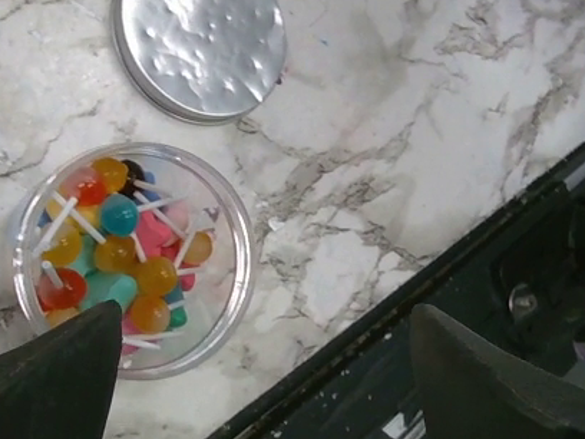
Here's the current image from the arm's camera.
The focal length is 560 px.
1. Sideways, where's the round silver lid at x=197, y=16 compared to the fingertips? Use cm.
Left by 3.5 cm.
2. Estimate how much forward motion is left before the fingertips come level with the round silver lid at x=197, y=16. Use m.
~0.163 m.
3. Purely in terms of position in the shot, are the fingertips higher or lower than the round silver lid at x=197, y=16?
Lower.
